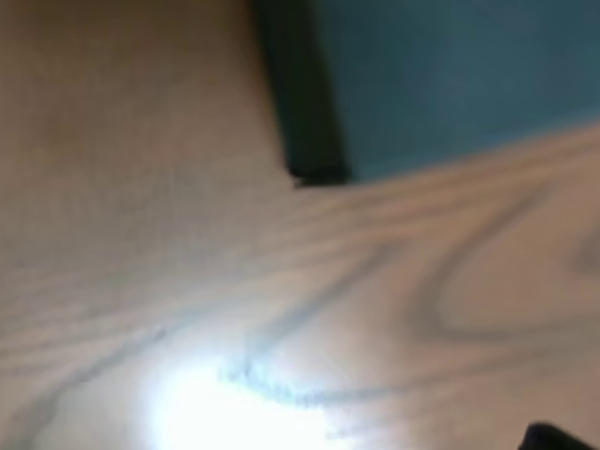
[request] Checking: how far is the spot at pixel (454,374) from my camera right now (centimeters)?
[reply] 30.6 cm
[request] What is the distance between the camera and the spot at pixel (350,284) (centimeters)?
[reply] 28.8 cm
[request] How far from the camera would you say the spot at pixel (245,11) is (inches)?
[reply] 10.4 in
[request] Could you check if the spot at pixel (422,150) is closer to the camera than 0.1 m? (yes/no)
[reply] No
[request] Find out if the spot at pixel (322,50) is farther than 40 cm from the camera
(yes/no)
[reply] No
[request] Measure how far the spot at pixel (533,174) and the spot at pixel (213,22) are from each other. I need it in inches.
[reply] 6.9 in
